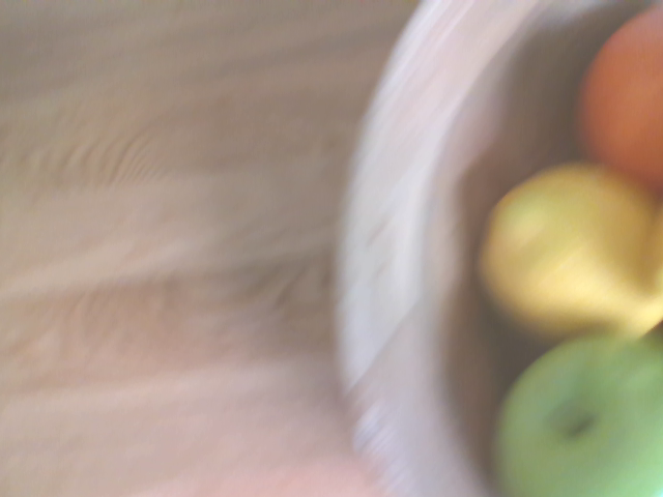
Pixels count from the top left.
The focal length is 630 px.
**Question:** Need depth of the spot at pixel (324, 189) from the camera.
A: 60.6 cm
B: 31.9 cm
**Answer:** B: 31.9 cm

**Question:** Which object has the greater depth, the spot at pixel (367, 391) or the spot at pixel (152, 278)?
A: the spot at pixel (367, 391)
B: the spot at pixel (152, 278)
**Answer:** B: the spot at pixel (152, 278)

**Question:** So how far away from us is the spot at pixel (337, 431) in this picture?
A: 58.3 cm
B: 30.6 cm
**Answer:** B: 30.6 cm

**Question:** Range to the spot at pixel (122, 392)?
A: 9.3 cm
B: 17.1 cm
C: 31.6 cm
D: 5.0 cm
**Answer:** C: 31.6 cm

